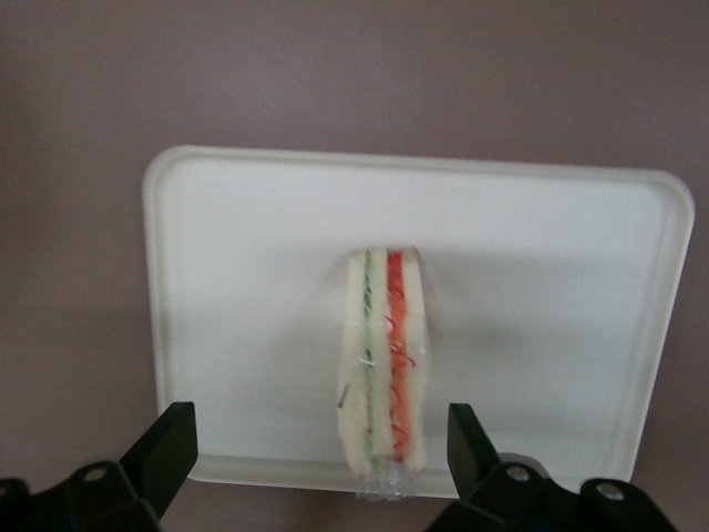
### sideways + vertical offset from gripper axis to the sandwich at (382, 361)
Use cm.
right 2.9 cm, down 2.2 cm

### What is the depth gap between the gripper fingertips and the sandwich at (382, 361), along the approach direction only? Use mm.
around 106 mm

